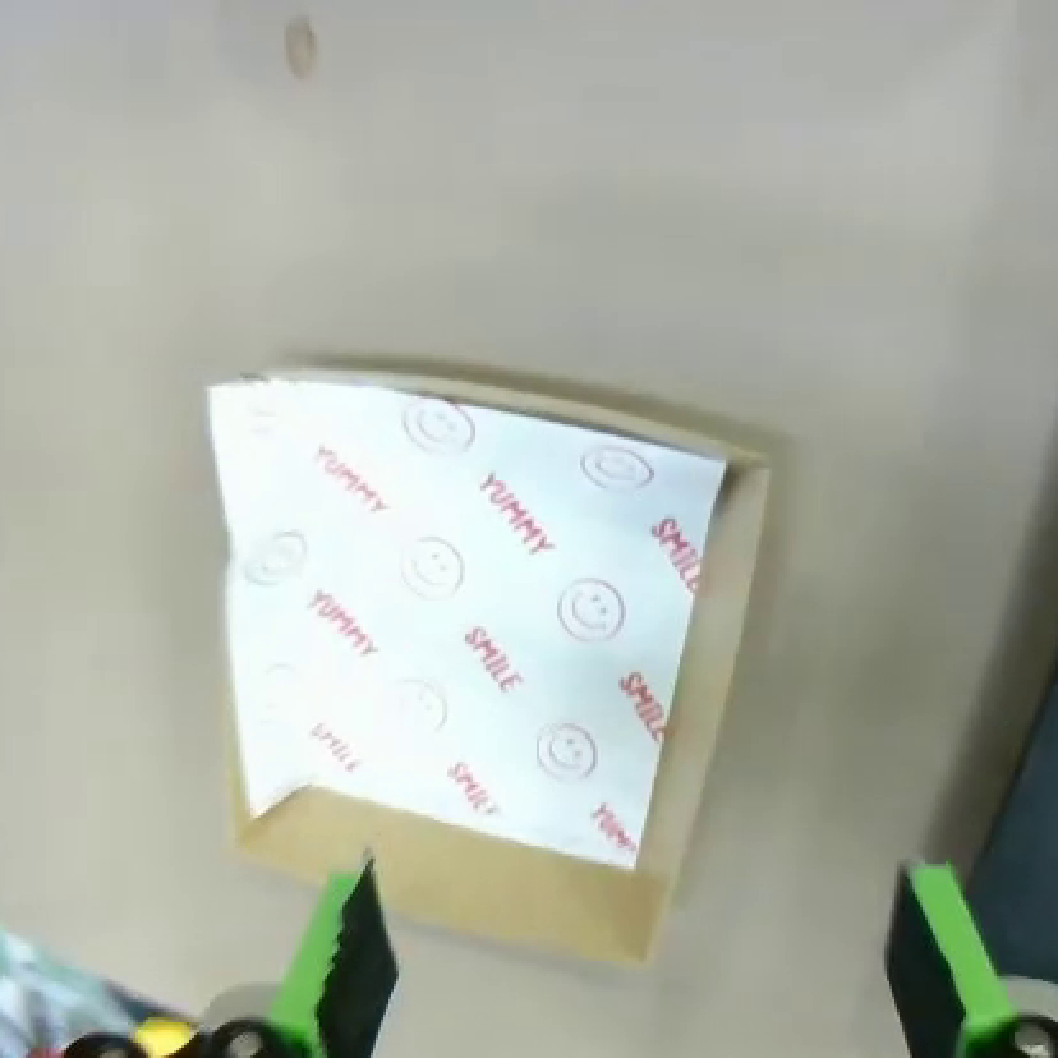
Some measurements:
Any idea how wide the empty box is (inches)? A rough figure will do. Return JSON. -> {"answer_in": 5}
